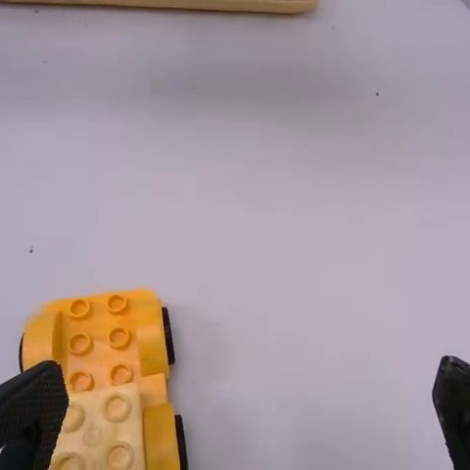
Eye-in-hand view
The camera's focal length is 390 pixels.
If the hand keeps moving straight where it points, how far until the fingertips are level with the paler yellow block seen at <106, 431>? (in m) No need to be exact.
0.02 meters
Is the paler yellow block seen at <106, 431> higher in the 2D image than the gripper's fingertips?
no
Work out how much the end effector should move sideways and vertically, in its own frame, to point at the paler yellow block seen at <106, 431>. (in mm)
left by 49 millimeters; down by 45 millimeters
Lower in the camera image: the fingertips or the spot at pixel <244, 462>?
the spot at pixel <244, 462>
